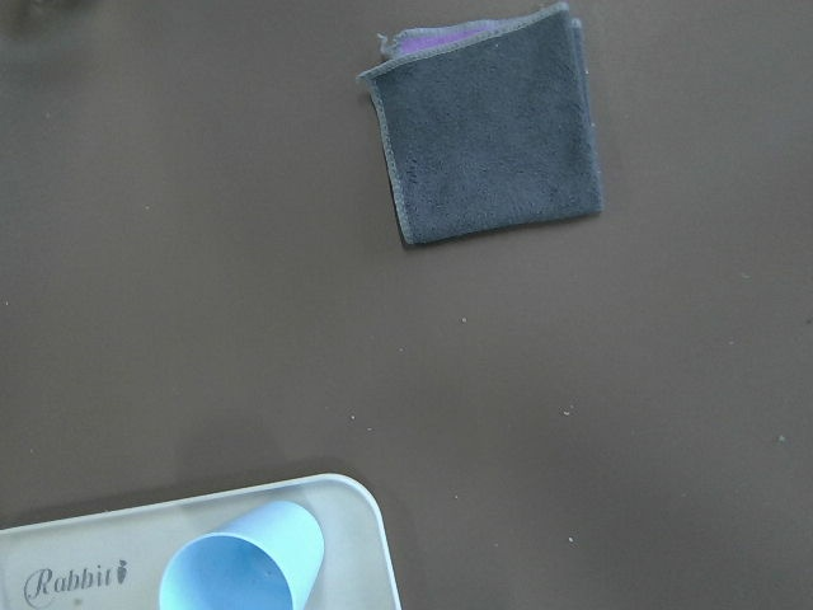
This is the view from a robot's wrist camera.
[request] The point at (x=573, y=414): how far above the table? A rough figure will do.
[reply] 0 centimetres.
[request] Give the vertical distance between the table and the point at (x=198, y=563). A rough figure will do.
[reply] 5 centimetres.
